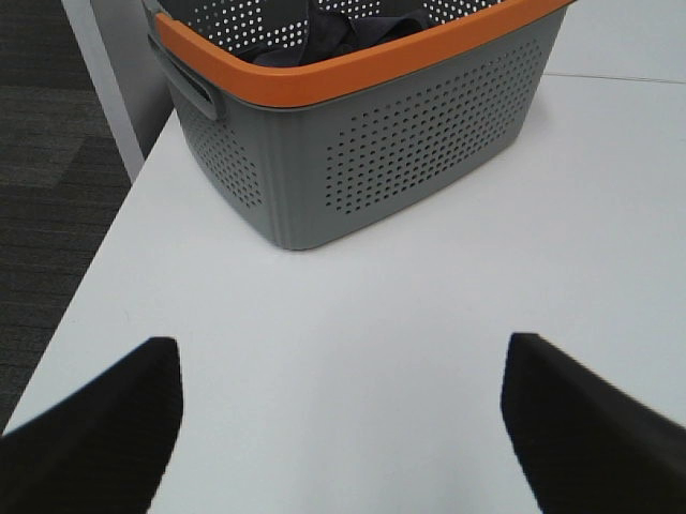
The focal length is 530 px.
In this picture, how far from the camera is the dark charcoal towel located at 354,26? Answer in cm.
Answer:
57 centimeters.
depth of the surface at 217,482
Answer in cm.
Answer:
36 centimeters.
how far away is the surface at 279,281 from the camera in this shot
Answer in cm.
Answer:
47 centimeters.
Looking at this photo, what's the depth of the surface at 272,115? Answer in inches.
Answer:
14 inches.
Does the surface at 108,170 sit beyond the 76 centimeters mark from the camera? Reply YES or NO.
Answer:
YES.
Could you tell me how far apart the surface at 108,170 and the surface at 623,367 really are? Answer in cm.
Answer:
156 centimeters.
